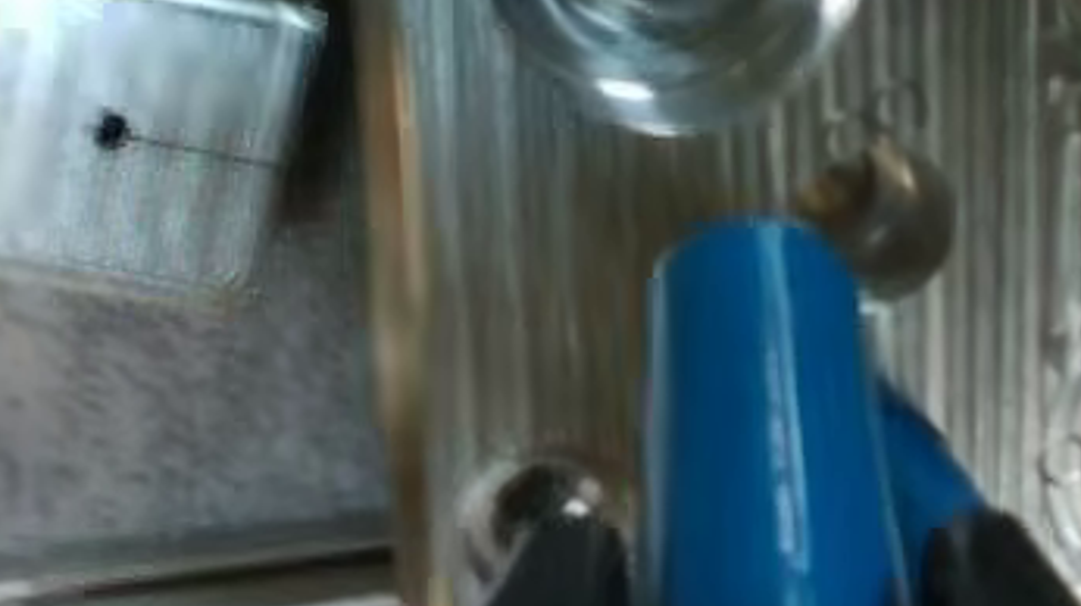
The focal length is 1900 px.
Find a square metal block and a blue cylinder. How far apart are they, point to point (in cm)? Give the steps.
Square metal block: at (107, 107), depth ≈ 21.7 cm
Blue cylinder: at (773, 591), depth ≈ 10.5 cm
Offset across the image ≈ 7.5 cm
Depth offset = 21.7 − 10.5 = 11.2 cm
Straight-line distance = √(offset across the image² + depth offset²) = √(7.5² + 11.2²) = 13.5 cm
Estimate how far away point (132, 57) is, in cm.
21.6
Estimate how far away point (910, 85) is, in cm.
20.4
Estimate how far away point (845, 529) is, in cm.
11.2
